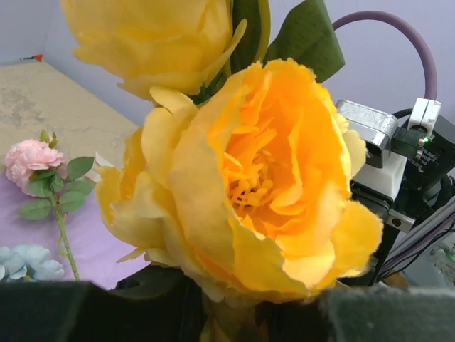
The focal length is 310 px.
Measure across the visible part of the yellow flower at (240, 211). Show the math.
True size ≈ 4.9 cm
Opposite edges: (213, 97), (261, 299)
Apparent size = √((261 − 213)² + (299 − 97)²) = 208 px
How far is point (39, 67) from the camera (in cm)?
73.2
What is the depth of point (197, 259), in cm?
7.0
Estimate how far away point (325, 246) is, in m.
0.076
